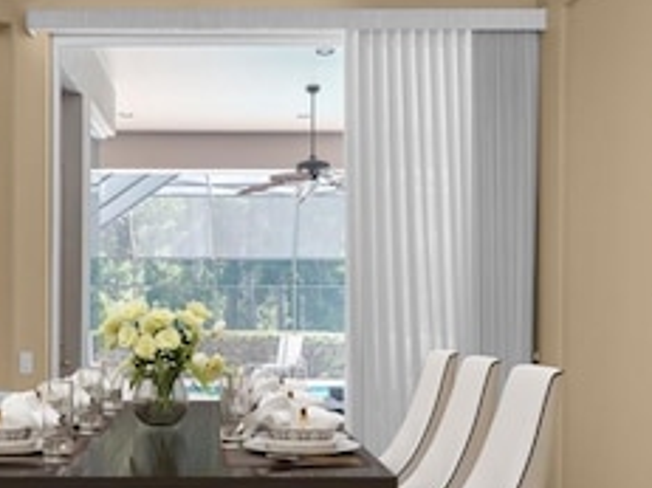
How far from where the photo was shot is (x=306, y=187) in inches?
395

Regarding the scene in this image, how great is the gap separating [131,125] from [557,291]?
5693mm

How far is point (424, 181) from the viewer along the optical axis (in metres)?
5.39

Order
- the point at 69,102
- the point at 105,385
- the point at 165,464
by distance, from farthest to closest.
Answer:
the point at 69,102 > the point at 105,385 > the point at 165,464

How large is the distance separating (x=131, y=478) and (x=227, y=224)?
29.0 ft

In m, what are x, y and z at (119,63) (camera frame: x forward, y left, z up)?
(7.55, 1.41, 1.22)

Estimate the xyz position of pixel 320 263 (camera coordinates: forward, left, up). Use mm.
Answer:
(10809, 73, -199)

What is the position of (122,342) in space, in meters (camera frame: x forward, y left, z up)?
(2.94, 0.55, -0.26)

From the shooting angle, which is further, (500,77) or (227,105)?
(227,105)

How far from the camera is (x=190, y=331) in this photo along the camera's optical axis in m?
3.05

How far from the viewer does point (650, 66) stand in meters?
4.06

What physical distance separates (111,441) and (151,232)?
8226 millimetres

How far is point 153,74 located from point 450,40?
10.2ft

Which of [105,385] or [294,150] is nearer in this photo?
[105,385]

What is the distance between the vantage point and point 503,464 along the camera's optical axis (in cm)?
255

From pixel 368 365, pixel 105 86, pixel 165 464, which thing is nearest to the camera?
pixel 165 464

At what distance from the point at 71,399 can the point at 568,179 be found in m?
2.84

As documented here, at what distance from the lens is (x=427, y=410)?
366 cm

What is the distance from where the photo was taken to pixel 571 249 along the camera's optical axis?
4.96m

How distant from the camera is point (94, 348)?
6.72 metres

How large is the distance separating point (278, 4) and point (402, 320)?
161cm

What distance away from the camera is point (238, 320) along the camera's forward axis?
35.4 ft

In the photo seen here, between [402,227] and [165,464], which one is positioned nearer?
[165,464]
